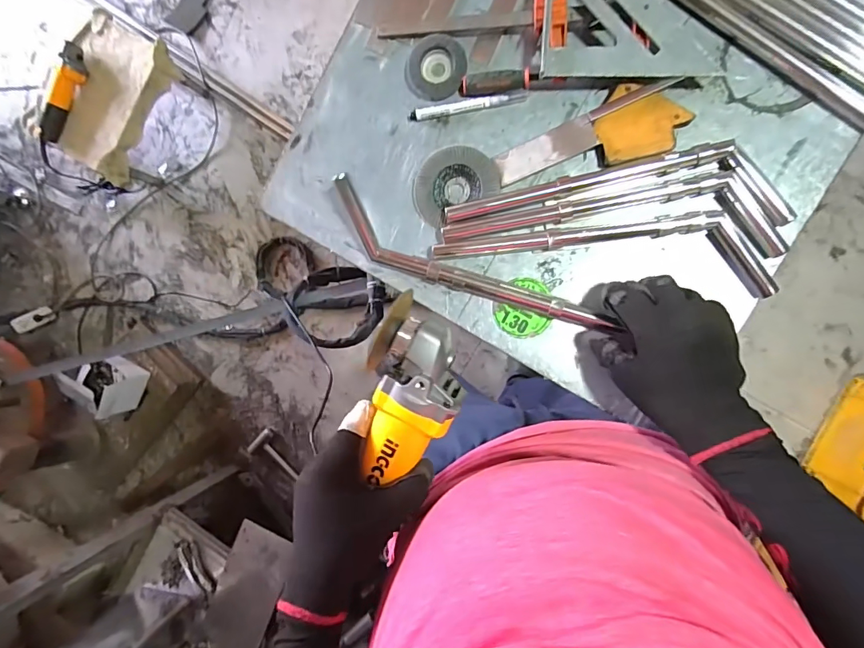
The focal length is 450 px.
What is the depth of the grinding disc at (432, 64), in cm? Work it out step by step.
Opposite edges: (436, 34), (436, 102)
True size across the view ≈ 7.6 cm
Apparent size = 102 - 34 = 68 px
Distance = focal length · true size / apparent size = 450 · 7.6 / 68 = 50.3 cm
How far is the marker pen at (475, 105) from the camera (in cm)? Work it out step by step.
Opposite edges: (408, 117), (528, 94)
True size across the view ≈ 13.8 cm
Apparent size = √((528 - 408)² + (117 - 94)²) = 122 px
Distance = focal length · true size / apparent size = 450 · 13.8 / 122 = 50.9 cm
